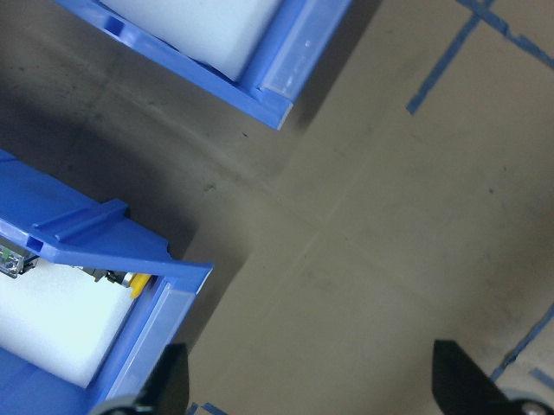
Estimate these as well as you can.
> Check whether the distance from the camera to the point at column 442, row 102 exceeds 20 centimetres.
yes
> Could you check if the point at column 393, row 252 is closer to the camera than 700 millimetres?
yes
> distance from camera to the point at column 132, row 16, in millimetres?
Estimated at 350 millimetres.
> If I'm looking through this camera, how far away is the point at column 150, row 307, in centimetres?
Approximately 34.9 centimetres.
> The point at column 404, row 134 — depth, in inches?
14.8 inches or so.
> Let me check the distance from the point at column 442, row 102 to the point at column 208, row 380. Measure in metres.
Around 0.370 metres, point to point.
